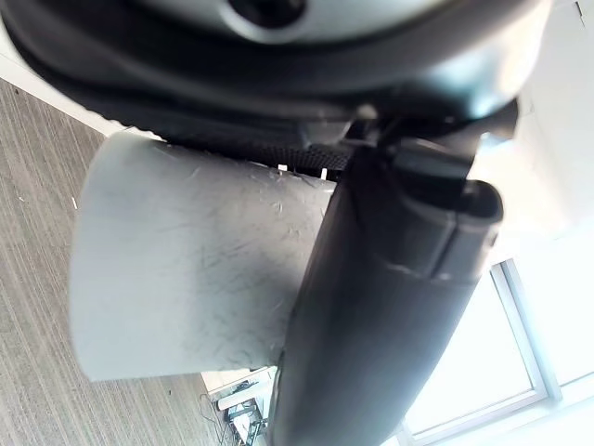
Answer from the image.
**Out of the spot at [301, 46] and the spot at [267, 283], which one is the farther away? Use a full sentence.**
In terms of distance to the camera, between the spot at [301, 46] and the spot at [267, 283] the larger belongs to the spot at [267, 283].

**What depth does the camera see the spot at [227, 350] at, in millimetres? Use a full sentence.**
Seen from the camera, the spot at [227, 350] lies at a depth of 80 millimeters.

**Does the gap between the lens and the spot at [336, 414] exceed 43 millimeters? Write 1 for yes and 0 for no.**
1

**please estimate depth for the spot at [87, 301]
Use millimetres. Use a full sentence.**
The z-distance from the camera to the spot at [87, 301] is 73 millimeters.

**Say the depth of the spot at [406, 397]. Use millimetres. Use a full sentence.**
The camera sees the spot at [406, 397] at a depth of 66 millimeters.

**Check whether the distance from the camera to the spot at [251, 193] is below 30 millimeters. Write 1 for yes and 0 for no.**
0

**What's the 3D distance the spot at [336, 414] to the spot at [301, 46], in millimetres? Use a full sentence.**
The distance of the spot at [336, 414] from the spot at [301, 46] is about 76 millimeters.

